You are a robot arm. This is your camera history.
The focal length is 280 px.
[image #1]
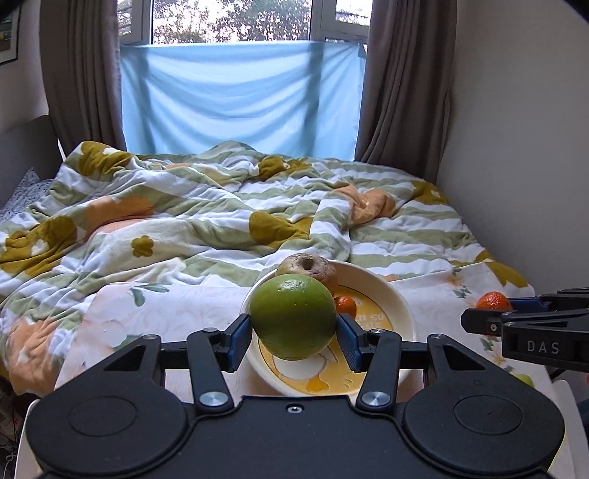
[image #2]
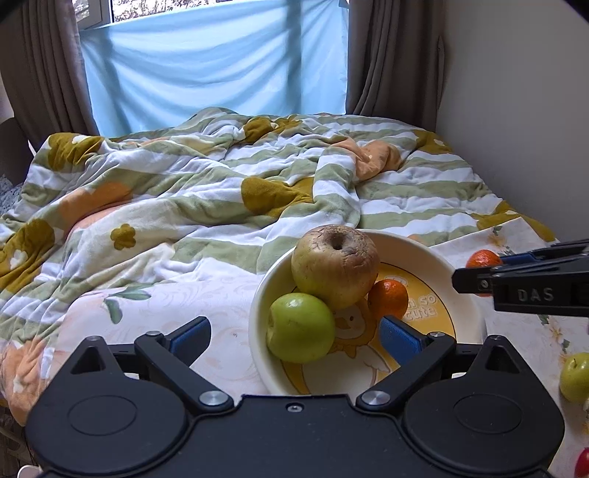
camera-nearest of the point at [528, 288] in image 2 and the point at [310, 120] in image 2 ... point at [528, 288] in image 2
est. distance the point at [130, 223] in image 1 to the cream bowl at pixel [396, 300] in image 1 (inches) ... 28.8
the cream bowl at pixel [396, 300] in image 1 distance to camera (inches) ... 12.6
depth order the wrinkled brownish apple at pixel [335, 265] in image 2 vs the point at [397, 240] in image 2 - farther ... point at [397, 240] in image 2
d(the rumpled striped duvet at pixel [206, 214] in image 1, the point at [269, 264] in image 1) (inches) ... 10.9
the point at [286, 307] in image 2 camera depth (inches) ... 7.3
